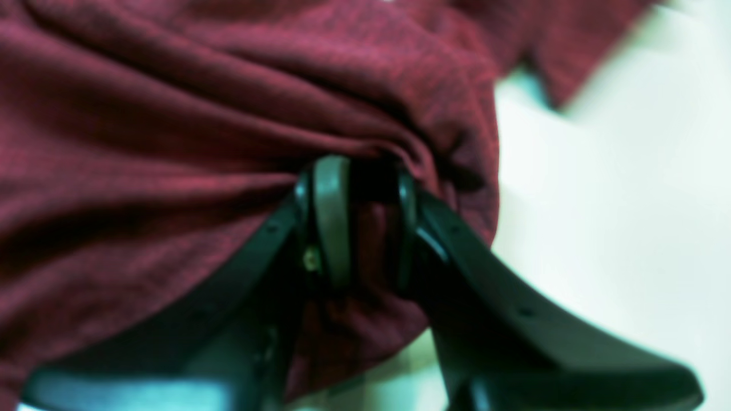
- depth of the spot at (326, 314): 99 mm
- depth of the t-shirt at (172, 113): 101 mm
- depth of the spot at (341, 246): 87 mm
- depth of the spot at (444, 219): 83 mm
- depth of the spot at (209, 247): 106 mm
